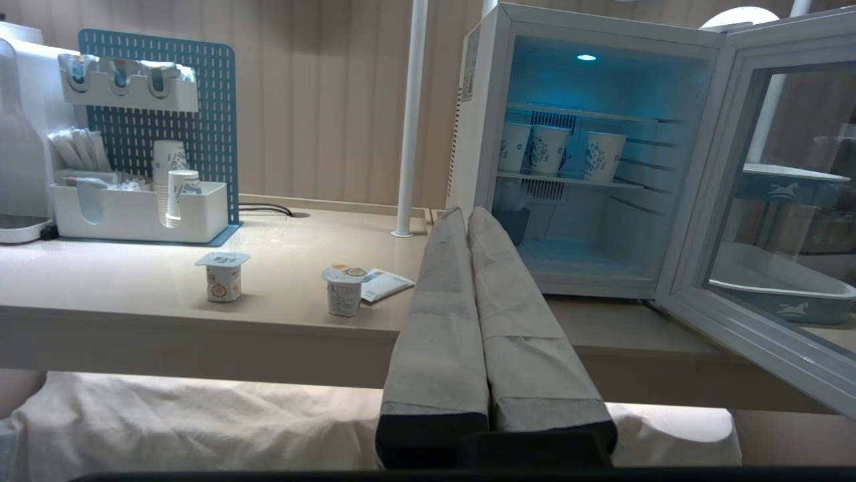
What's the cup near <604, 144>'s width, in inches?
Just about 2.4 in.
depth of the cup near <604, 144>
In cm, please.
Close to 80.0 cm.
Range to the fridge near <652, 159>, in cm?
Around 80.0 cm.
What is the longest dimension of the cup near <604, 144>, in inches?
That's around 3.4 in.
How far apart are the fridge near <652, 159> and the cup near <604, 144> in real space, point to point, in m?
They're about 0.091 m apart.
